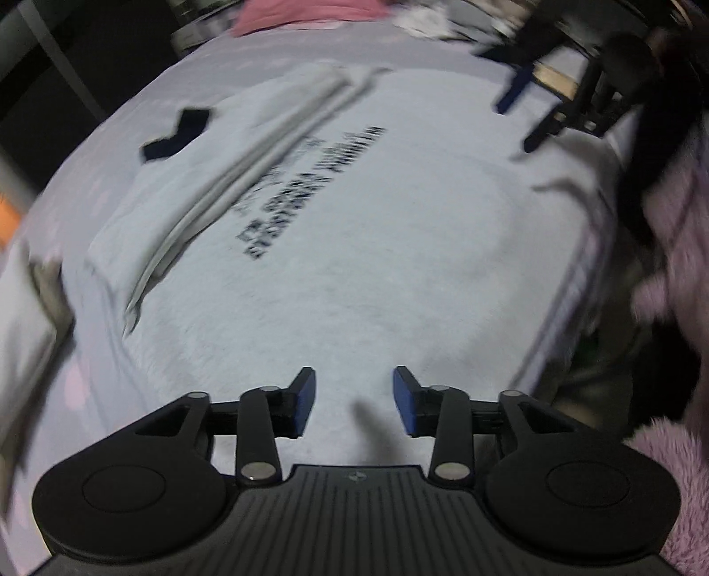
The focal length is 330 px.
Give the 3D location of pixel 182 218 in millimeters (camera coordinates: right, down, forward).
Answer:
(-199, -87, 330)

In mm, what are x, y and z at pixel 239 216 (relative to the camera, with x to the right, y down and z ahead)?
(-130, -87, 339)

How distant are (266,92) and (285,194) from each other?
269 mm

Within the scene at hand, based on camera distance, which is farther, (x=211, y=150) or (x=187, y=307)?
(x=211, y=150)

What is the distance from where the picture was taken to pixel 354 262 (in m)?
0.276

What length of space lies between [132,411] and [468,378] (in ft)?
1.016

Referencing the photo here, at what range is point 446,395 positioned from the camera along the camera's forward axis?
0.325ft

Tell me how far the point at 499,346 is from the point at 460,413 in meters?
0.154

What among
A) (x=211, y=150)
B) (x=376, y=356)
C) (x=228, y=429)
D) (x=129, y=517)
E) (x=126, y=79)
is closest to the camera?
(x=129, y=517)

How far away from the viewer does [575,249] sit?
9.68 inches

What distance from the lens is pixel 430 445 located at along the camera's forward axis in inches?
7.84

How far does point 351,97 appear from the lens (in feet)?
1.414

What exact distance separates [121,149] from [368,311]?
876mm

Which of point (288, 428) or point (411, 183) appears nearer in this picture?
point (288, 428)

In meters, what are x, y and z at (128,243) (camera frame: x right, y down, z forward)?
(-0.283, -0.065, 0.332)

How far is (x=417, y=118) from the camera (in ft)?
1.210

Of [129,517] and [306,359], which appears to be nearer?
[129,517]

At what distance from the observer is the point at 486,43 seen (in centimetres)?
47.6

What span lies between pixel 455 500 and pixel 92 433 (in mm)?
393

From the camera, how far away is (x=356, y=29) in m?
0.658

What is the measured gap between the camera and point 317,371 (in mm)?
240

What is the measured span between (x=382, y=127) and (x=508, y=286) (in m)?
0.255

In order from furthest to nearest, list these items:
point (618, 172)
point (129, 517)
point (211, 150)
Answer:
1. point (211, 150)
2. point (618, 172)
3. point (129, 517)
